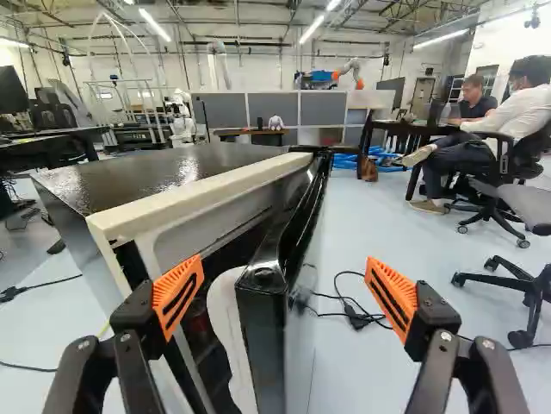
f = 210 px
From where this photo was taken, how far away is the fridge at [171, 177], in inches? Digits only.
12.9
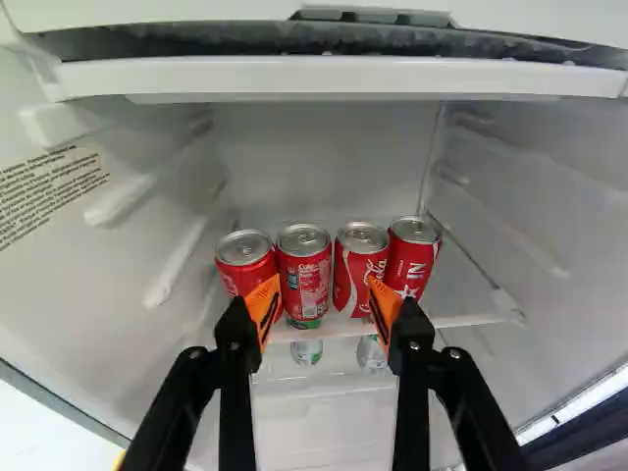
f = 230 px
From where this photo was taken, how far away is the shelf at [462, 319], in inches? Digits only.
11.0
